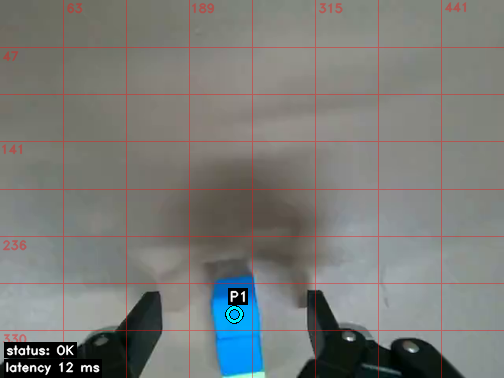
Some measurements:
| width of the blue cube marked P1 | 2.0 cm |
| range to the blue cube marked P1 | 13.6 cm |
